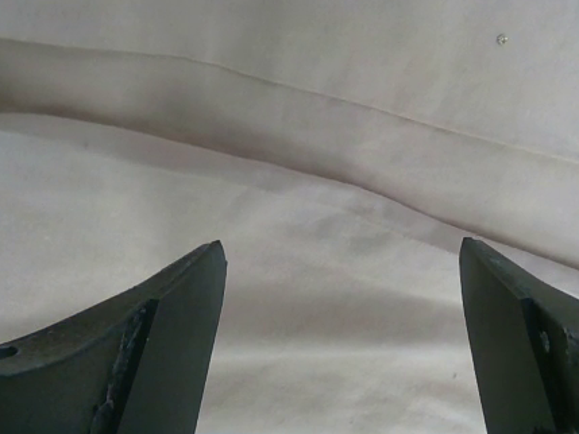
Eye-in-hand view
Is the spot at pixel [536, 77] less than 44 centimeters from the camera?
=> yes
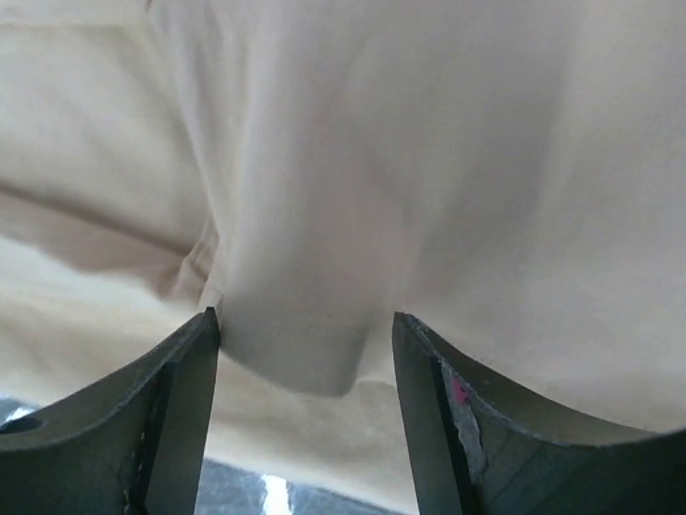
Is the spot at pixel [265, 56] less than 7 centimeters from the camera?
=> no
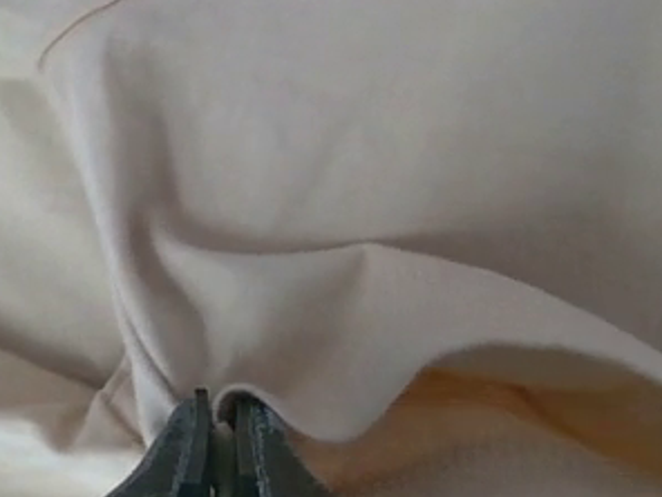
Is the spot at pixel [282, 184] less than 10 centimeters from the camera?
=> no
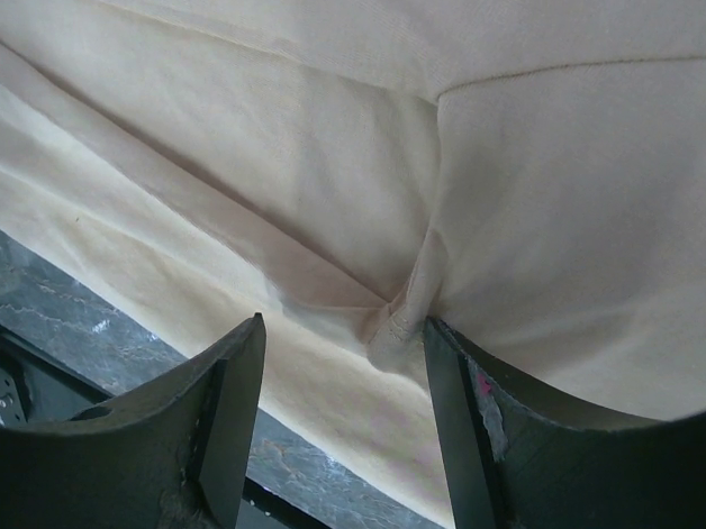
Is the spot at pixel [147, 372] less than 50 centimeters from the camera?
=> yes
